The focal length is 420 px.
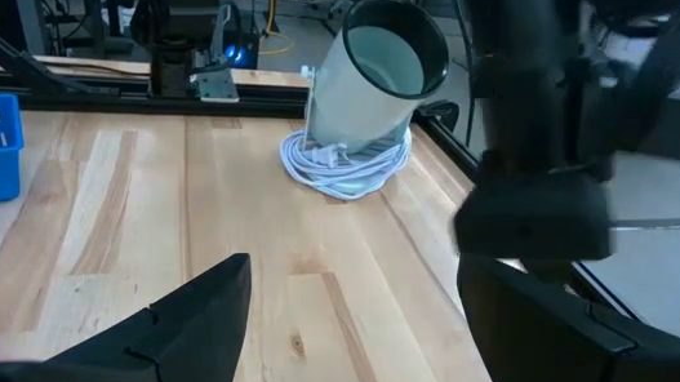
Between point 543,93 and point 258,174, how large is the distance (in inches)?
12.82

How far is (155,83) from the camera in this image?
53.0 centimetres

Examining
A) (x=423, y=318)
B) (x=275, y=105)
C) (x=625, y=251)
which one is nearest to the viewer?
(x=423, y=318)

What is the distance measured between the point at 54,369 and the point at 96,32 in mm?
3038

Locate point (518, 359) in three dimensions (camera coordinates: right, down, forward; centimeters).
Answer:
(3.4, 3.3, 8.1)

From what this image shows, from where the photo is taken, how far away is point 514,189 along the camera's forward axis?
7.42 inches

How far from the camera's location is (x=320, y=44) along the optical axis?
3.722m

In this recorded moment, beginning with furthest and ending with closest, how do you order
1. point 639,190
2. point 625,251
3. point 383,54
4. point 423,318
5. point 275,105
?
point 639,190
point 625,251
point 275,105
point 383,54
point 423,318

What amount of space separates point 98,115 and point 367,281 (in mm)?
395

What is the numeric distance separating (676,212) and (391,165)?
9.195ft

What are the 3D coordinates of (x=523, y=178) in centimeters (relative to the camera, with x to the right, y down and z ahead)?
(8.5, -0.6, 19.9)

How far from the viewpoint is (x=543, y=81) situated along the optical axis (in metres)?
0.205

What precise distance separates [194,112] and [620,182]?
2.913m

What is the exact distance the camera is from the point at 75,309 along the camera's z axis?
287 millimetres

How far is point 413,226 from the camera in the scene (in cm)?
44.3

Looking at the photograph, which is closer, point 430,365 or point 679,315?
point 430,365

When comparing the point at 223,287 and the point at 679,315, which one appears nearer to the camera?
the point at 223,287

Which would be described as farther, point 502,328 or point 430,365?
point 430,365

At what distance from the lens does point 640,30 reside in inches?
7.75

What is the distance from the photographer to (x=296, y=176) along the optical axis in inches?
18.25

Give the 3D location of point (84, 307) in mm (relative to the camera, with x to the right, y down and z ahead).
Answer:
(-182, 83, 289)

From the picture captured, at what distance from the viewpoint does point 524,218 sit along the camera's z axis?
17.3cm

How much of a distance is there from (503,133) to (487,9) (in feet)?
0.201
